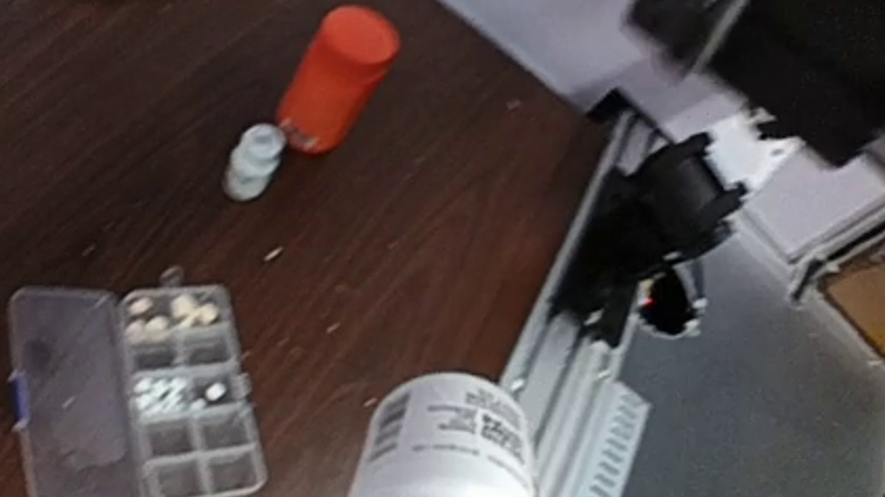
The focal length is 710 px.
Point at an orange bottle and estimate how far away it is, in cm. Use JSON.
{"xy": [351, 53], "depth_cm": 44.6}
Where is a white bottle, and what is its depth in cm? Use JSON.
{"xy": [258, 152], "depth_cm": 44.7}
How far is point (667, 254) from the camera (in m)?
0.568
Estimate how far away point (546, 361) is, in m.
0.531
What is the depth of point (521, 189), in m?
0.615
